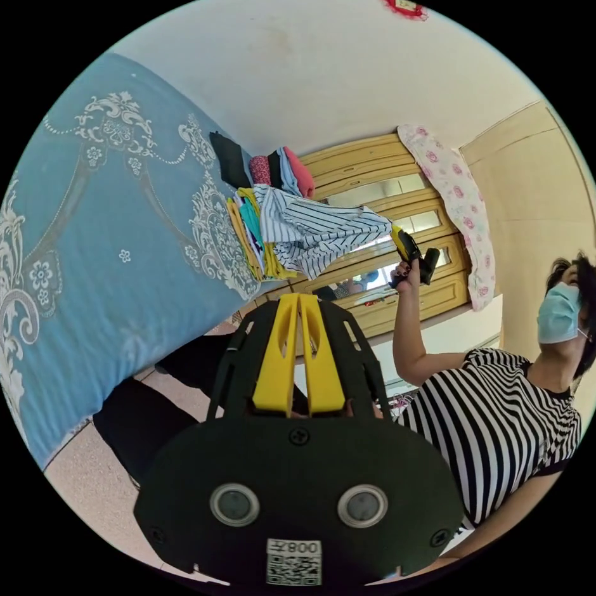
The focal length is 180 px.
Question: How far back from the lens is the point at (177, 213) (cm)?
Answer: 39.6 centimeters

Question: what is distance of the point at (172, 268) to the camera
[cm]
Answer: 34.4 centimeters

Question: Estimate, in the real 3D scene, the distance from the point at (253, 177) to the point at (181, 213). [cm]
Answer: 93.8 centimeters

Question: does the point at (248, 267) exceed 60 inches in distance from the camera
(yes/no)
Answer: No

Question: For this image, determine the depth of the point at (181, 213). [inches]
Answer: 16.1 inches

